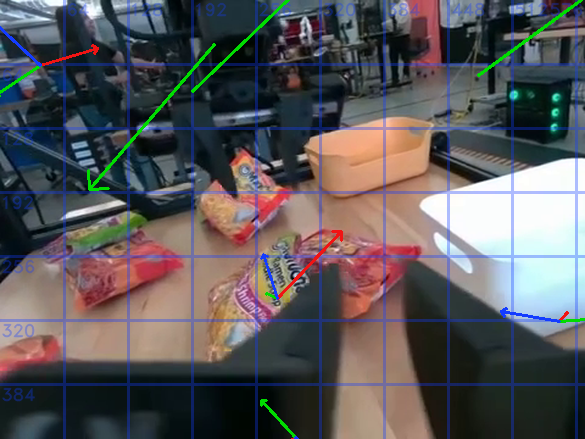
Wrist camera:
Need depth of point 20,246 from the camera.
680 mm
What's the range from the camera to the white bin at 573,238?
384 mm
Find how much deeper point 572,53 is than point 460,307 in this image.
3269 mm
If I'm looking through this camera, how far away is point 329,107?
364 mm
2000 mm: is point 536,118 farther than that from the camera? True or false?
True
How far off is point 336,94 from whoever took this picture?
354 mm
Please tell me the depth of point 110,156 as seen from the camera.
1768 mm
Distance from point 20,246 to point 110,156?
1180 mm
